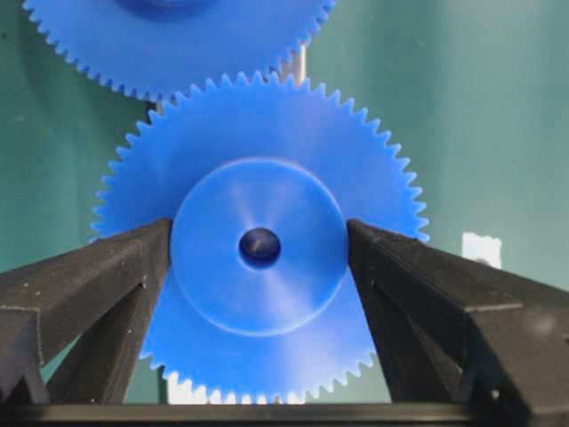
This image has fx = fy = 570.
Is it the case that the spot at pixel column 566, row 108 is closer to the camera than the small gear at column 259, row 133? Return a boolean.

False

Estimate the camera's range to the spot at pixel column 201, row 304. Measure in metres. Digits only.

0.162

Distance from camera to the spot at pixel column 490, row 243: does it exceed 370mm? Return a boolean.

False

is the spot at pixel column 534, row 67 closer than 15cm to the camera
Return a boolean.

False

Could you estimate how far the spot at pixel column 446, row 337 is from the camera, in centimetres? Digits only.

9.8

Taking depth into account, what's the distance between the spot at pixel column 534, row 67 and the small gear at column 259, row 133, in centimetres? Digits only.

13.8

